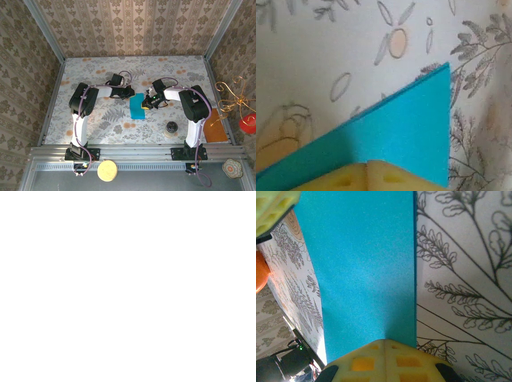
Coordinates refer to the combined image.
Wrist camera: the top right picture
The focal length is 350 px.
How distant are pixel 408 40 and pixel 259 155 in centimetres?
5.7

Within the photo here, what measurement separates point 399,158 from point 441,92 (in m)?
0.031

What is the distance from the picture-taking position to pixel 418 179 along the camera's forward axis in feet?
0.275

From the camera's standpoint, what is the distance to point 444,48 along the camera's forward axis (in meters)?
0.128

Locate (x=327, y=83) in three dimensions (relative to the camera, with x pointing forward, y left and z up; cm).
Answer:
(8.3, 1.4, 0.3)

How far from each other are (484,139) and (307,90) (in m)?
0.129

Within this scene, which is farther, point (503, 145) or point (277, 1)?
point (503, 145)

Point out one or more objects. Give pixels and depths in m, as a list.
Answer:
- paper (402, 123): 0.115 m

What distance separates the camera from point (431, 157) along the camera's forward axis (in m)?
0.137

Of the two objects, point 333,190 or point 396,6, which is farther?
point 396,6

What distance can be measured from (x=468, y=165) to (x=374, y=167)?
0.097m

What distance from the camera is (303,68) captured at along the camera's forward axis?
7.6 cm

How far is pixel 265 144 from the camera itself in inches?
2.87

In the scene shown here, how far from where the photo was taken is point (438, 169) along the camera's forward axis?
0.474 feet

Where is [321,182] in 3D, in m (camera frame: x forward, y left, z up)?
(0.081, 0.014, -0.020)

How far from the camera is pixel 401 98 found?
0.111 m

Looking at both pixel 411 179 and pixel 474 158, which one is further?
pixel 474 158

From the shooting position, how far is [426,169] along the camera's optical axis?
0.446 ft
